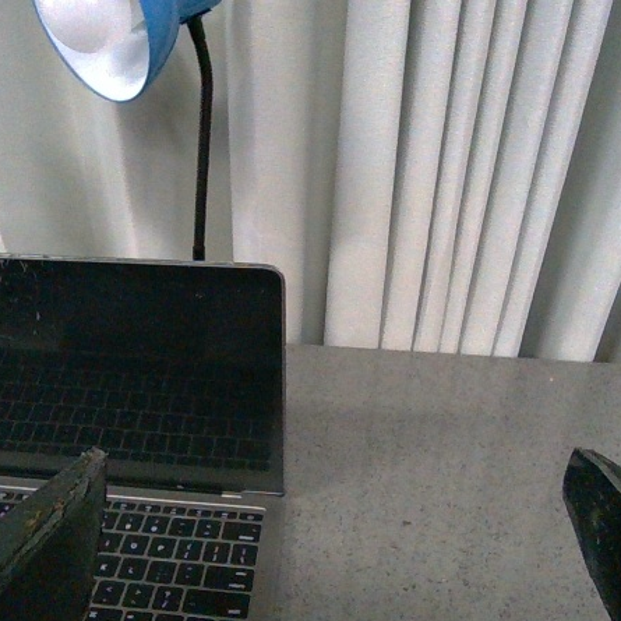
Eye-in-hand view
1. the move, not forward, that aims the claw at the thin black pole?
left by 0.075 metres; up by 0.066 metres
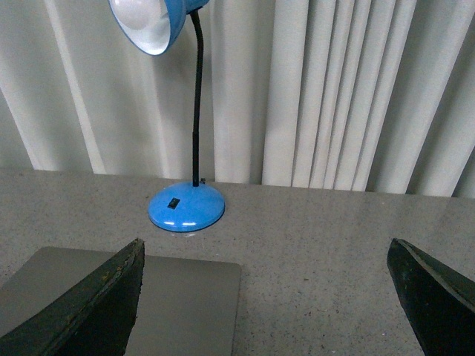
2. the move, not forward, that aims the claw at the thin black pole?
left by 0.072 metres; up by 0.067 metres
